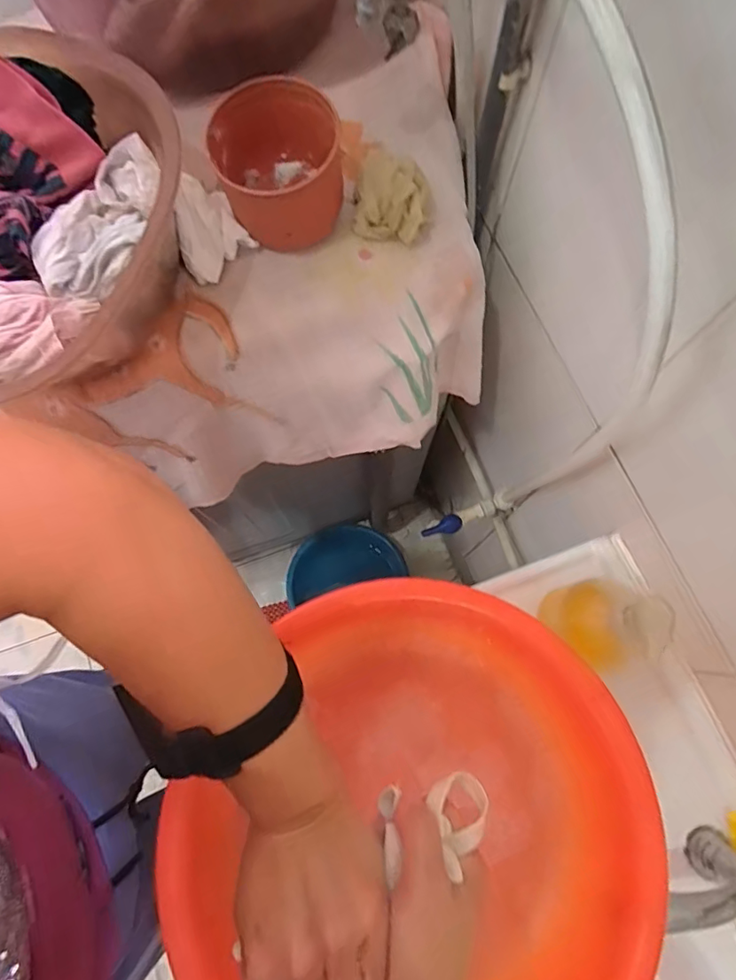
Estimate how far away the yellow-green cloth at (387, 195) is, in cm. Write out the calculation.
Opposite edges: (384, 146), (384, 242)
True size ≈ 8.4 cm
Apparent size = 242 − 146 = 96 px
Focal length ≈ 510 px
Distance from the camera = focal length × true size ÷ apparent size = 510 × 8.4 ÷ 96 = 44.6 cm
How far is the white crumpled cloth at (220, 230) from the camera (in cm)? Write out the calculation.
Opposite edges: (181, 176), (235, 258)
True size ≈ 8.7 cm
Apparent size = √((235 − 181)² + (258 − 176)²) = 98 px
Distance from the camera = focal length × true size ÷ apparent size = 510 × 8.7 ÷ 98 = 45.3 cm
